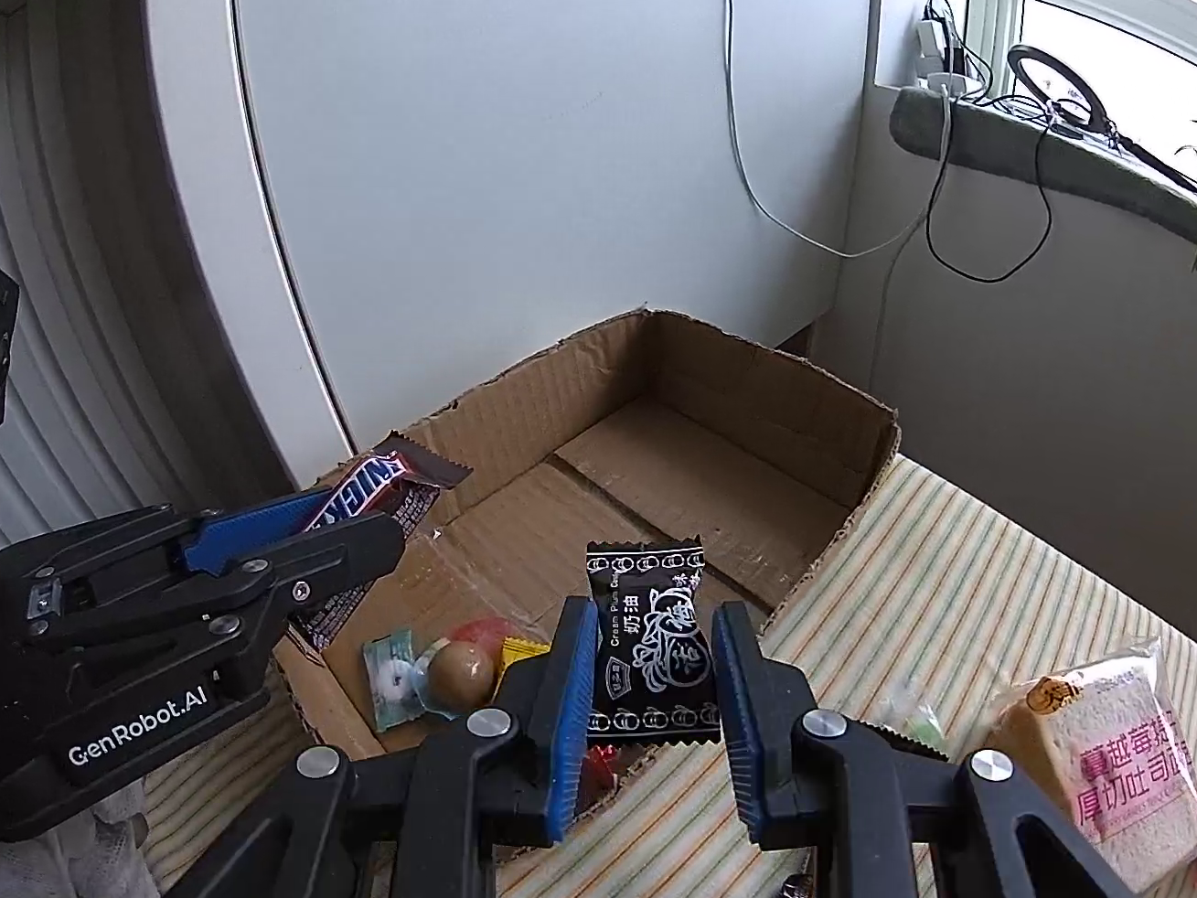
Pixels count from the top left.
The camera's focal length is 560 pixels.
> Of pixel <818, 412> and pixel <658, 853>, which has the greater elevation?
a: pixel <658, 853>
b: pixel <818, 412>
b
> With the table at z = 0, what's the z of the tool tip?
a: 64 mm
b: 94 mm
b
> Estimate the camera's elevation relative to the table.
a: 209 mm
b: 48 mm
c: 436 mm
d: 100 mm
a
